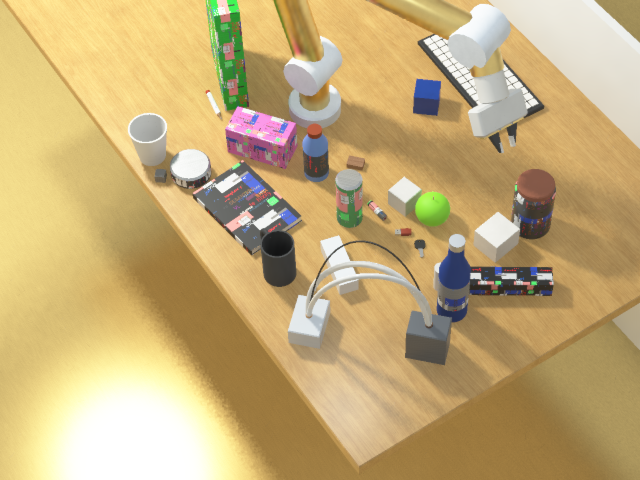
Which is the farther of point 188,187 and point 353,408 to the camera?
point 188,187

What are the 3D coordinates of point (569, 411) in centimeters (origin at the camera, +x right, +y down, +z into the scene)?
(58.0, 39.9, 357.9)

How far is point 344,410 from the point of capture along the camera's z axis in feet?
9.468

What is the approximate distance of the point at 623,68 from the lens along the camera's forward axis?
123.51 inches

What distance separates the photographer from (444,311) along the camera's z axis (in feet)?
9.746

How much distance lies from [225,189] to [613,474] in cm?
111.0

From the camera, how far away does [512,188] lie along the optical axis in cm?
318.0

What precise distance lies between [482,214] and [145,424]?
0.989 m

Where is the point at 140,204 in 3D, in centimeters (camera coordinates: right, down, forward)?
(-46.3, -9.1, 396.7)

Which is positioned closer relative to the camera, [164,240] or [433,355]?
[433,355]

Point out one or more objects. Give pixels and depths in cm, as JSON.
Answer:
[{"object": "bottle", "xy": [454, 281], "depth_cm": 288.0}, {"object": "cube", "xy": [404, 196], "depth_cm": 311.5}]

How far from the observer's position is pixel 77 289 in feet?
12.526

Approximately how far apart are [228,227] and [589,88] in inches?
32.92

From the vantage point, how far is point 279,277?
302.6 centimetres

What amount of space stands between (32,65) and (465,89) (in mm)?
1463

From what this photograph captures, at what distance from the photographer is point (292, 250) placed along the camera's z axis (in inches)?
117.42

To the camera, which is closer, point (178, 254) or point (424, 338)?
point (424, 338)

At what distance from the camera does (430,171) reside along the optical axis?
321.2 centimetres
